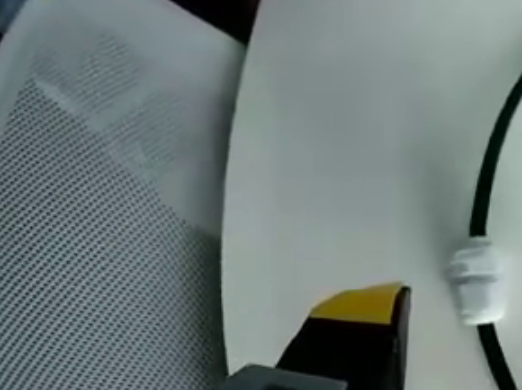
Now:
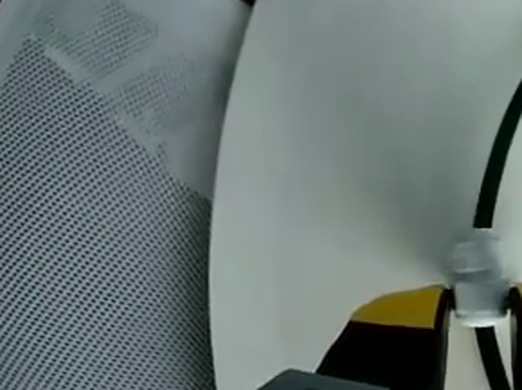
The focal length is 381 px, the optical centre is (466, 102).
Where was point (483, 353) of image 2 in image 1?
[486, 349]
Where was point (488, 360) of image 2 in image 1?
[491, 356]
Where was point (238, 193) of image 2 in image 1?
[242, 220]
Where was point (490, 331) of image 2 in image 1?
[491, 329]
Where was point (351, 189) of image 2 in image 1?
[352, 210]
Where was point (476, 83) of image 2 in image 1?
[463, 105]
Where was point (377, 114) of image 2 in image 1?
[372, 139]
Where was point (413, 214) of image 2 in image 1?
[412, 229]
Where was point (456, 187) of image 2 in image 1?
[451, 201]
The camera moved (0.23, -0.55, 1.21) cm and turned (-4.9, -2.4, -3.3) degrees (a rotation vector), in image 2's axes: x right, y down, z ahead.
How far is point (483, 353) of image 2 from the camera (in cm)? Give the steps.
Match in image 1: (486, 349)
Lens distortion: too large to triangulate
Estimated depth ~ 11.0 cm
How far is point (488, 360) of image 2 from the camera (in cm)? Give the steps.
Match in image 1: (491, 356)
Lens distortion: too large to triangulate
Estimated depth ~ 10.8 cm
